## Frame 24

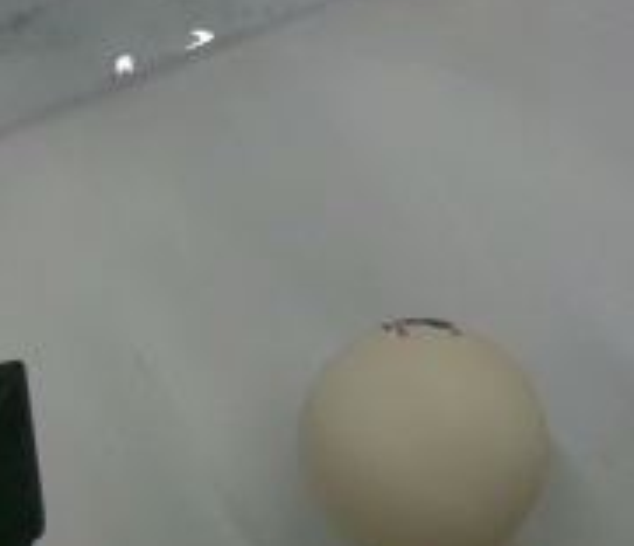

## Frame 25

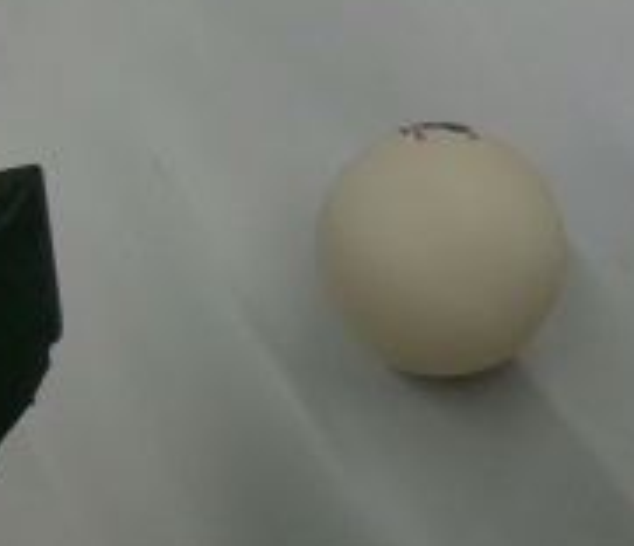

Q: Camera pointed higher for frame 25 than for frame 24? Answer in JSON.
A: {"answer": "no"}
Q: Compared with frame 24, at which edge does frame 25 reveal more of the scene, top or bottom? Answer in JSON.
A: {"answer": "bottom"}
